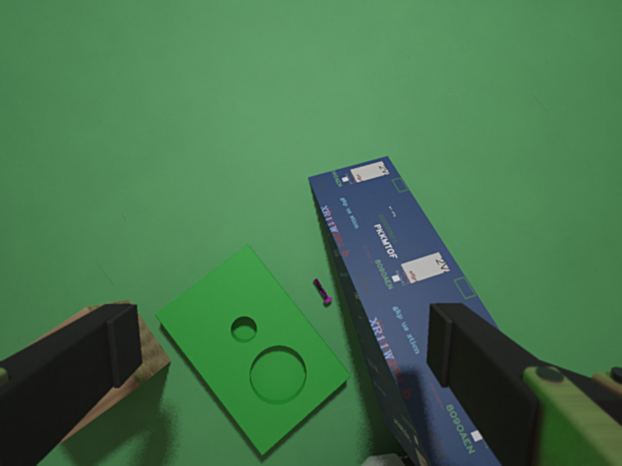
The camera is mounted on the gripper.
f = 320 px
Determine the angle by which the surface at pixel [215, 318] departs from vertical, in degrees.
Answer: 90°.
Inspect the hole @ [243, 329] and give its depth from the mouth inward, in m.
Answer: 0.010 m.
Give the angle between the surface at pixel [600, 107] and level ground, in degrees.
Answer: 0°.
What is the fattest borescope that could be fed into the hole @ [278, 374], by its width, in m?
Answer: 0.032 m.
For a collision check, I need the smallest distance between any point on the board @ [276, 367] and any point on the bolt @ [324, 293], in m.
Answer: 0.015 m.
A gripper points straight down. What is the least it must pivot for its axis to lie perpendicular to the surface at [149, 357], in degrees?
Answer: 90°.
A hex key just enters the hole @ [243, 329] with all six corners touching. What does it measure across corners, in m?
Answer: 0.015 m.
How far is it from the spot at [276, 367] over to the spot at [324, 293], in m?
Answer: 0.051 m.
